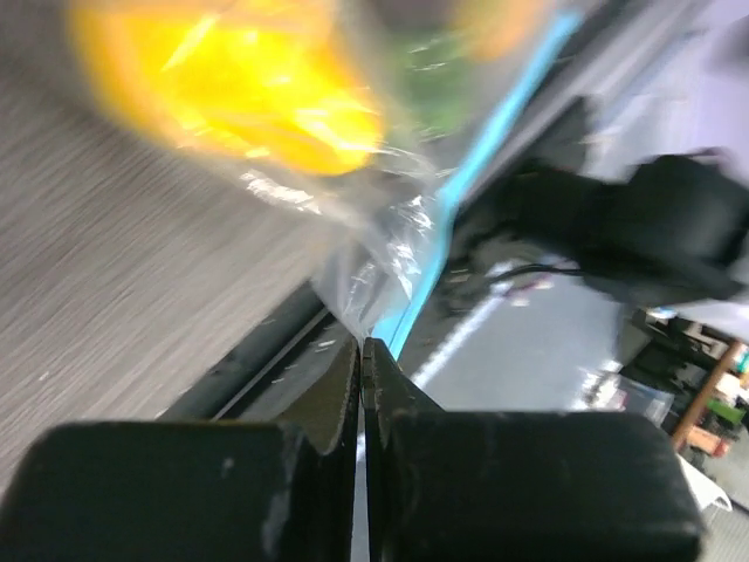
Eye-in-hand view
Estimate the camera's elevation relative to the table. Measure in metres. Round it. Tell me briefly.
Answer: The lens's height over the table is 0.20 meters.
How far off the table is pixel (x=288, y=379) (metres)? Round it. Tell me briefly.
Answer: Relative to the table, the height of pixel (x=288, y=379) is 0.00 meters.
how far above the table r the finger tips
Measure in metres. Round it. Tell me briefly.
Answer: To bring its tips level with the table, the hand must descend 0.10 meters.
